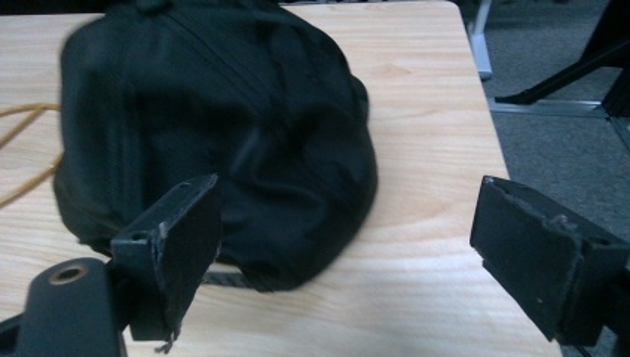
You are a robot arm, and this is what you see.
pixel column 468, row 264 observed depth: 18 cm
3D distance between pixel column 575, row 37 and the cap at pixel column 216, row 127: 194 cm
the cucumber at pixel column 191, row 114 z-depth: Not found
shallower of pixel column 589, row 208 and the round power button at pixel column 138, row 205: Not found
